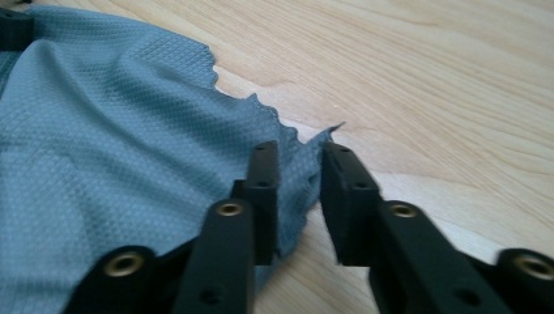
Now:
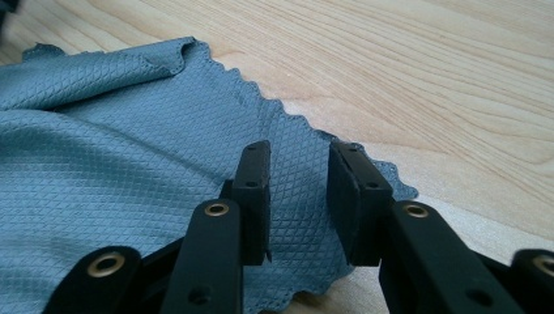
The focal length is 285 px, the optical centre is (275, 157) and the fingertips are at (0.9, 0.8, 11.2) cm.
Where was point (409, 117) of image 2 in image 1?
[444, 151]
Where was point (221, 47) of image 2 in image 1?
[273, 76]
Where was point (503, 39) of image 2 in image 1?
[535, 76]
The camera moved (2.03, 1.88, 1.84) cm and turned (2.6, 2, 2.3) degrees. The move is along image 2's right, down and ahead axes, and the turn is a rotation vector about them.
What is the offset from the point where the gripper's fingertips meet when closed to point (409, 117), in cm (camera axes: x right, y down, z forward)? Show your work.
In image 1: (444, 151)
Lens distortion: small
With the camera's turn undone = (444, 151) rotated by (-2.6, -2, -2.3) degrees = (431, 157)
Disparity in y = 157 − 117 = 40 px
Pixels from centre = 157 − 157 = 0 px
Depth = (focal length × move down − pixels from centre × move ahead) / disparity = (285 × 1.88 − 0 × 1.84) / 40 = (535.8 − 0) / 40 = 535.8 / 40 = 13.4 cm
Right of the camera = (x − centre x) × depth / focal length = (409 − 275) × 13.4 / 285 = 6.3 cm
Down from the camera = (y − centre y) × depth / focal length = (117 − 157) × 13.4 / 285 = -1.9 cm
From the fingertips = (right, down, depth) − fingertips = (6.3, -1.9, 13.4) − (0.9, 0.8, 11.2) = (5.4, -2.7, 2.2) cm
Between the fingers? no
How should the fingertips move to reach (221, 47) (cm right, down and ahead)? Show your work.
In image 1: (273, 76)
Lens distortion: small
With the camera's turn undone = (273, 76) rotated by (-2.6, -2, -2.3) degrees = (260, 90)
Disparity in y = 90 − 47 = 43 px
Pixels from centre = 90 − 157 = -67 px
Depth = (focal length × move down − pixels from centre × move ahead) / disparity = (285 × 1.88 − (-67) × 1.84) / 43 = (535.8 − (-123.28)) / 43 = 659.08 / 43 = 15.3 cm
Right of the camera = (x − centre x) × depth / focal length = (221 − 275) × 15.3 / 285 = -2.9 cm
Down from the camera = (y − centre y) × depth / focal length = (47 − 157) × 15.3 / 285 = -5.9 cm
From the fingertips = (right, down, depth) − fingertips = (-2.9, -5.9, 15.3) − (0.9, 0.8, 11.2) = (-3.8, -6.7, 4.1) cm
Between the fingers? no
